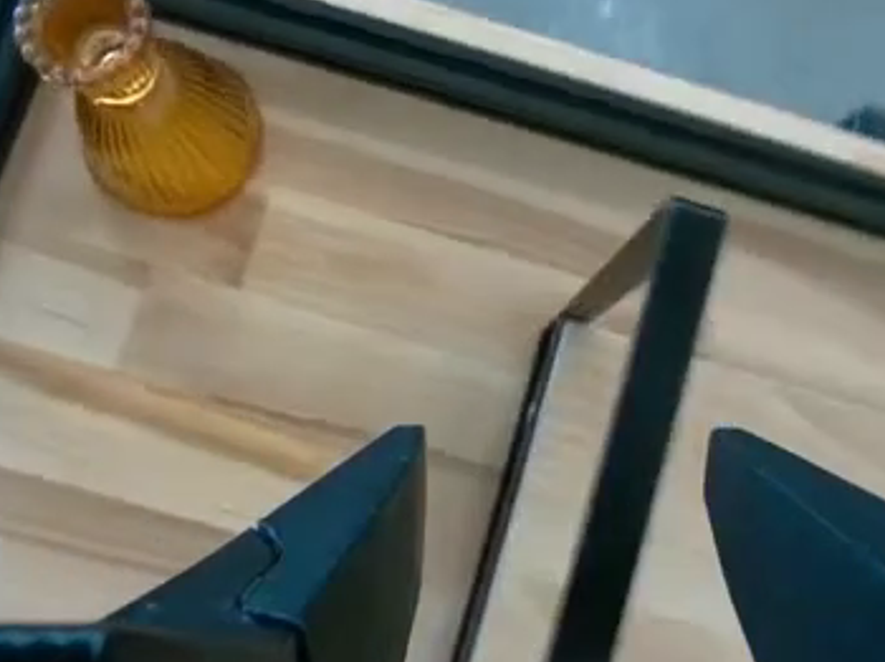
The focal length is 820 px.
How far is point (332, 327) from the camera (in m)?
0.318
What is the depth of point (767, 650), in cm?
8.8
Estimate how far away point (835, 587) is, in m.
0.074
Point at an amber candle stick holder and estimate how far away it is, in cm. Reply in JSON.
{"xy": [170, 122], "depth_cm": 28.5}
